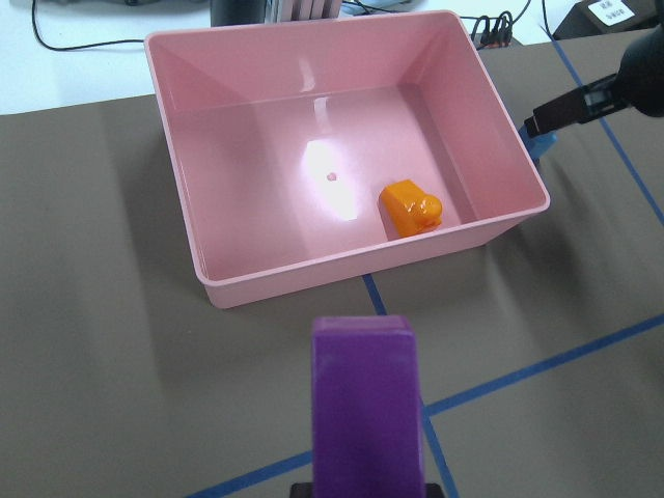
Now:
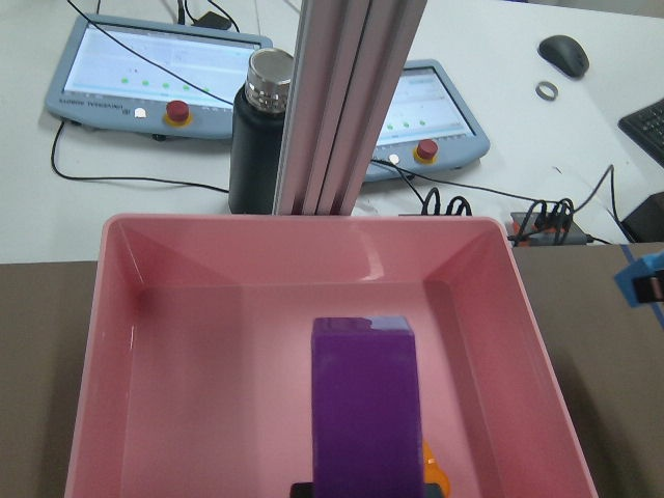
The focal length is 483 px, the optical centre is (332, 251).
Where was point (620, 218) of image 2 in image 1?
[551, 31]
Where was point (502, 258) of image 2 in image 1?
[462, 45]
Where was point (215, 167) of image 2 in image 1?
[187, 24]
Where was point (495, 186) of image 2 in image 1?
hidden
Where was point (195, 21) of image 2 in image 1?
out of view
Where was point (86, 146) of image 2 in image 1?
[64, 19]
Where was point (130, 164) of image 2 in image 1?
[110, 30]
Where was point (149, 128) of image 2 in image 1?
out of view
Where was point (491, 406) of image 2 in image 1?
[463, 165]
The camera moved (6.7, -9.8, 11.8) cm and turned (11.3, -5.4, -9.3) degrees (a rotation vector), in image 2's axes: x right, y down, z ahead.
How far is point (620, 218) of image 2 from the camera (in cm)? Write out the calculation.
Same point in image 1: (551, 31)
Lens distortion: small
With the camera's turn undone = (551, 31) rotated by (-11.3, 5.4, 9.3) degrees = (618, 170)
Parallax in y = 170 - 218 = -48 px
Pixels from centre = 170 - 251 = -81 px
Depth = (focal length * move down - pixels from centre * move ahead) / parallax = (483 * (-9.8) - (-81) * 11.8) / (-48) = (-4733.4 - (-955.8)) / (-48) = -3777.6 / (-48) = 78.7 cm
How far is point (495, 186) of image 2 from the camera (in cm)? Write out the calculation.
Same point in image 1: hidden, so can't triangulate
Depth by eye ≈ 75.8 cm
